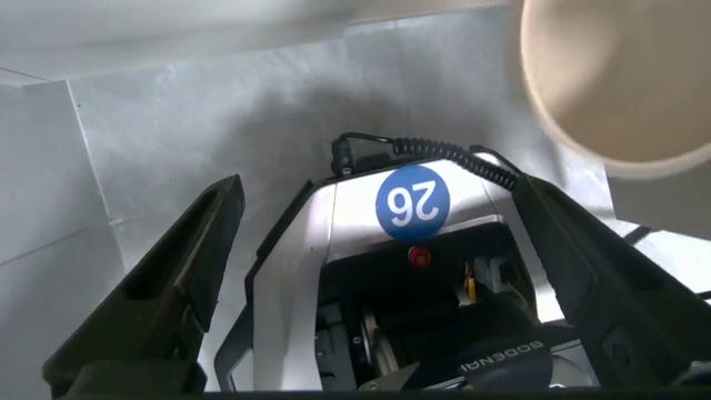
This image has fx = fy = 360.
Operator: I'm wondering whether the round blue sticker at (413, 193) is less wide than 80 millimetres.
Robot: No.
